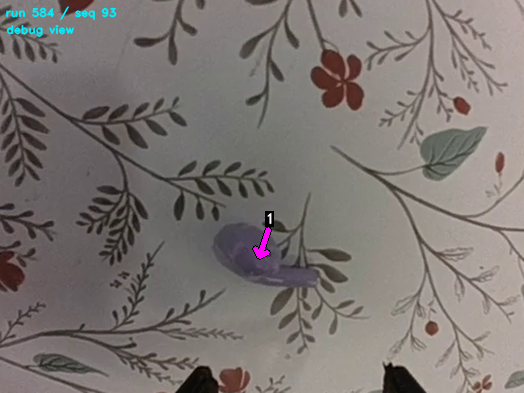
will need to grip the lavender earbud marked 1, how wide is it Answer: 1.4 cm
